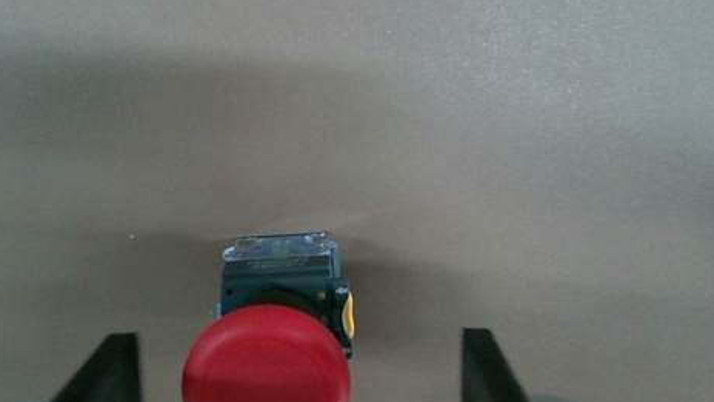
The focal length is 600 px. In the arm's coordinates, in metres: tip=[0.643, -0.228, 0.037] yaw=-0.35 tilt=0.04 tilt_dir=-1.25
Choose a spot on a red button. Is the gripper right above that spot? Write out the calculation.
Red button: at (265, 378)
Going straight down, the gripper lands at: (302, 349)
Error right in the picture: about -0.008 m
Error up in the picture: about 0.010 m (measured in the arm's xy plane; from this camera angle, the point appears below the landing spot)
Picture right, in the arm's axes = (cos(yaw), sin(yaw)) = (cos(-0.35), sin(-0.35)) = (0.939, -0.343)
Picture up, in the arm's axes = (-sin(yaw), cos(yaw)) = (0.343, 0.939)
Move = error right * picture right + error up * picture up = -0.008 * (0.939, -0.343) + 0.010 * (0.343, 0.939) = (-0.004, 0.012) m
Goal = tip + move = (0.643, -0.228) + (-0.004, 0.012) = (0.639, -0.216) m
Distance to move = sqrt((-0.004)^2 + 0.012^2) = 0.013 m
Lined up (within 0.02 m)? 0.013 < 0.02, so yes
